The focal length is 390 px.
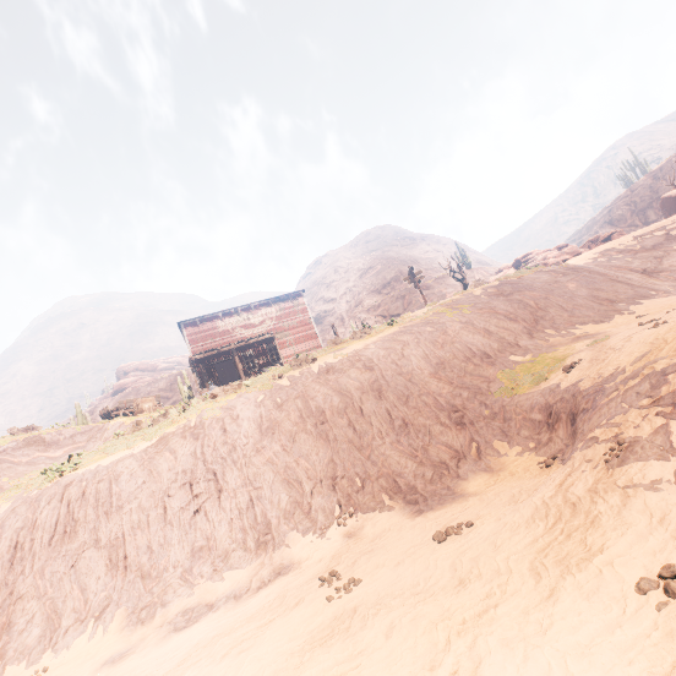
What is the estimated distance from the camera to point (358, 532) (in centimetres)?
983

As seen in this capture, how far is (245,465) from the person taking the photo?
1274cm

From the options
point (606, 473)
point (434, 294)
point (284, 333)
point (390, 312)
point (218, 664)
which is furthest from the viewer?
point (390, 312)

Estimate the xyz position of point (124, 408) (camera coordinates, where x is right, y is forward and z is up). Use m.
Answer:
(-13.19, 24.96, -4.35)

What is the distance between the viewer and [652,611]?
3532 millimetres

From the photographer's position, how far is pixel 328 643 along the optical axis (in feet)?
17.7

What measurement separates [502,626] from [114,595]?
10.8 m

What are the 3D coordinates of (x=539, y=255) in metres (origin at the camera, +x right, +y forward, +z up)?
(17.62, 33.36, 7.22)

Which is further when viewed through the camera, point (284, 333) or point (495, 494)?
point (284, 333)

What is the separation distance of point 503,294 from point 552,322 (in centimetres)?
360

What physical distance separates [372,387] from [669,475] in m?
9.89

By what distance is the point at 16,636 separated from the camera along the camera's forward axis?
10.4 m

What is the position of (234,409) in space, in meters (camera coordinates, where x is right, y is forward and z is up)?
(-3.83, 14.83, -2.66)

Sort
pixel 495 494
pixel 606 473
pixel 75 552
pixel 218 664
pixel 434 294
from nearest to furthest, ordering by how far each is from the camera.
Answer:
1. pixel 606 473
2. pixel 218 664
3. pixel 495 494
4. pixel 75 552
5. pixel 434 294

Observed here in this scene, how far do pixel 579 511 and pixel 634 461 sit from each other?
1.11 meters

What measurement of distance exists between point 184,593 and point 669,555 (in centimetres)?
1051

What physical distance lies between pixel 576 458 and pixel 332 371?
388 inches

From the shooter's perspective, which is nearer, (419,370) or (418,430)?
(418,430)

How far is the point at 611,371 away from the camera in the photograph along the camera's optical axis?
27.8ft

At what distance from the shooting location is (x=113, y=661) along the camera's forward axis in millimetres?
8262

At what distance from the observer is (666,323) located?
29.0 feet

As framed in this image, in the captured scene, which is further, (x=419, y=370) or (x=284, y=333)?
(x=284, y=333)

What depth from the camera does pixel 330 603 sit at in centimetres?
674
